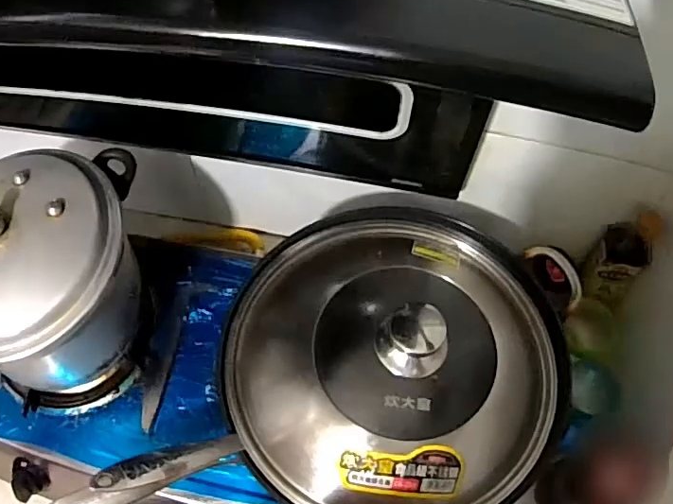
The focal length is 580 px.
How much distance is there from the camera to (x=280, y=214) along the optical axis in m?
0.780

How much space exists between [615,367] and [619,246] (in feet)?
0.558

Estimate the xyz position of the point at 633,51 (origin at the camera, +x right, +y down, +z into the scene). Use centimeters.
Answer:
(10.4, -6.8, 17.5)

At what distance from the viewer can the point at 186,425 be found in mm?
635

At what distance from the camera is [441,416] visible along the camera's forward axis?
56.6 centimetres

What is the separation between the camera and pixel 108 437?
61.9 centimetres

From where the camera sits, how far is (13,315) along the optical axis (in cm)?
46.3

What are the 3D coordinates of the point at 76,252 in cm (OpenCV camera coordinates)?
(-23.5, 0.1, 49.2)

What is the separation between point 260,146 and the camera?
81.8cm

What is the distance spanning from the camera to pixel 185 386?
653 millimetres

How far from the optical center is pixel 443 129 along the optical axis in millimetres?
556

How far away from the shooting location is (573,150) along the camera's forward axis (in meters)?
0.626

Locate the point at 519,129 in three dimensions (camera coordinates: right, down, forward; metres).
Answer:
(0.203, -0.133, 0.610)
